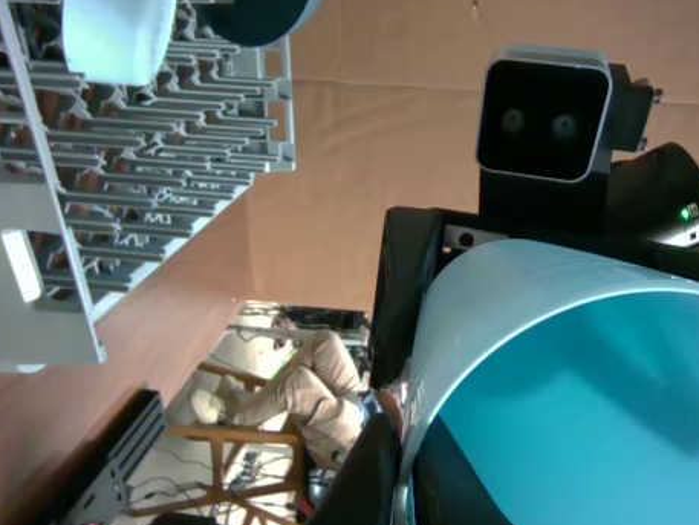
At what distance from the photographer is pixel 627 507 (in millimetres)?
112

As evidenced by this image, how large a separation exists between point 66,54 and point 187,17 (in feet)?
0.90

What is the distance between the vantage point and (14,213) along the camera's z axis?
339 millimetres

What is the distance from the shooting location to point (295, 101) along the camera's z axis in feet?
2.60

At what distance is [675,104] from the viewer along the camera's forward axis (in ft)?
2.24

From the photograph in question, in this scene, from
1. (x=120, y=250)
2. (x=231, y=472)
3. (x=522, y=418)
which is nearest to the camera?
(x=522, y=418)

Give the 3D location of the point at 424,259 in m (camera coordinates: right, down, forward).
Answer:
(0.025, -0.001, 0.161)

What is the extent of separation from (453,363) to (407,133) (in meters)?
0.74

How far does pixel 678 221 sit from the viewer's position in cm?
23.0

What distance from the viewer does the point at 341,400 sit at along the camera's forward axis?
195.8 centimetres

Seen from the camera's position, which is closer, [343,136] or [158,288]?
[158,288]

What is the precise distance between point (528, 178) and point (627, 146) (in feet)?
0.12

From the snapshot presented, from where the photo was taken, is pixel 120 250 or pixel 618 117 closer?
pixel 618 117

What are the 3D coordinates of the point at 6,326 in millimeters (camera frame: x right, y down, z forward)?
(-245, 46, 386)

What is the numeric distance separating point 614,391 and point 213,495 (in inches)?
92.22

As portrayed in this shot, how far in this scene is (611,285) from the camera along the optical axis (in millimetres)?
75

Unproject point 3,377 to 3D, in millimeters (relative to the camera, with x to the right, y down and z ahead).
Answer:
(-279, 93, 436)

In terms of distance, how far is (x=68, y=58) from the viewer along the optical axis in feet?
1.17

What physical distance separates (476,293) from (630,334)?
0.05 metres

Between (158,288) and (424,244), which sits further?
(158,288)

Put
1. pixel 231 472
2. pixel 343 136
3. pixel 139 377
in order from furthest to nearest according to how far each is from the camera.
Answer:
pixel 231 472, pixel 343 136, pixel 139 377

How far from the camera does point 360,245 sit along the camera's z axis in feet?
2.89

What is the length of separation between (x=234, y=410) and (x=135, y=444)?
165.8cm
